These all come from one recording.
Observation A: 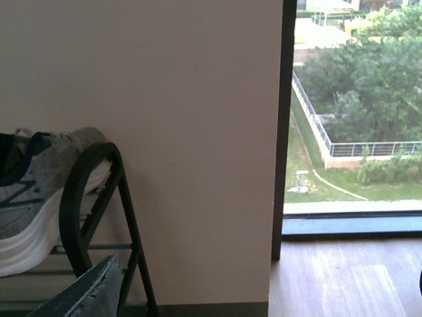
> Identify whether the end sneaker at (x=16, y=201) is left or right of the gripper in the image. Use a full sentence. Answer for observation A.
The end sneaker at (x=16, y=201) lies to the gripper's left.
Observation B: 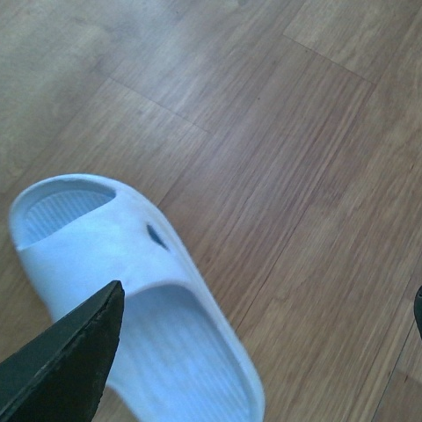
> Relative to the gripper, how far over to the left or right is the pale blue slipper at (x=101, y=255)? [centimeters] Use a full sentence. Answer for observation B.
Relative to the jaws, the side-to-side position of the pale blue slipper at (x=101, y=255) is 9.6 centimeters to the left.
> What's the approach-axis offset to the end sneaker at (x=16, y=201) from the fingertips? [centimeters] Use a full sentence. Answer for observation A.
Projected onto the approach axis, the distance from the fingertips to the end sneaker at (x=16, y=201) comes to 21.8 centimeters.
